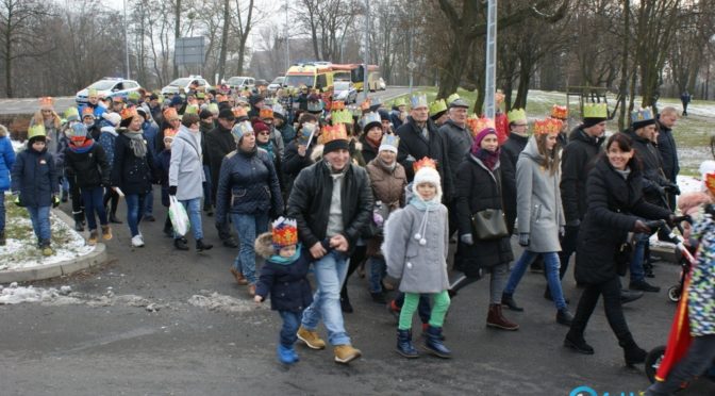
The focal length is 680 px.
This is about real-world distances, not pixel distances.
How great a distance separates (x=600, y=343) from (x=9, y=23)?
167 feet

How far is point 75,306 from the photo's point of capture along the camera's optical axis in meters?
6.96

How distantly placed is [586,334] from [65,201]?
32.7 ft

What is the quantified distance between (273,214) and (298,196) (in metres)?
2.02

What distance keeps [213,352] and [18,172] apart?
179 inches

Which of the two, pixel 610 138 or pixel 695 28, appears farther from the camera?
pixel 695 28

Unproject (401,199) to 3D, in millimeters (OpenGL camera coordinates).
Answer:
(449, -16, -6941)

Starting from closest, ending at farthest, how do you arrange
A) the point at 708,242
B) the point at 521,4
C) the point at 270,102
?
the point at 708,242 < the point at 270,102 < the point at 521,4

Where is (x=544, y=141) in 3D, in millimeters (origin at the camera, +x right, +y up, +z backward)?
(1744, 532, -6379)

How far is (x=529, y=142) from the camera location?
6.49 meters

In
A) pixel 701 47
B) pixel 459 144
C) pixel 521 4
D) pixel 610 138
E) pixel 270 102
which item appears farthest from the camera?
pixel 701 47

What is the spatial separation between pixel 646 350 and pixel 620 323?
23.6 inches

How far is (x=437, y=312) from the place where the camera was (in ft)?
18.2

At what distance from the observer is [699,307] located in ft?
13.6

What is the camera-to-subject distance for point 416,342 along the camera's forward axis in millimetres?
5980

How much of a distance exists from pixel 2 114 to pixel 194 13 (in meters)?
25.3

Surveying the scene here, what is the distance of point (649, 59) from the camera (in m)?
20.5

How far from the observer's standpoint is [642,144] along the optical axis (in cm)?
759

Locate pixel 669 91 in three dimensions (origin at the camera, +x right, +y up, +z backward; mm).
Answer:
(31757, 10874, -69438)

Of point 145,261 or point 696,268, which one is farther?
point 145,261

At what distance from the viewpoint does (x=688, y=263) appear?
4484 mm

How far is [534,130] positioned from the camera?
20.9ft

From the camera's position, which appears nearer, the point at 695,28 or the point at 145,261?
the point at 145,261
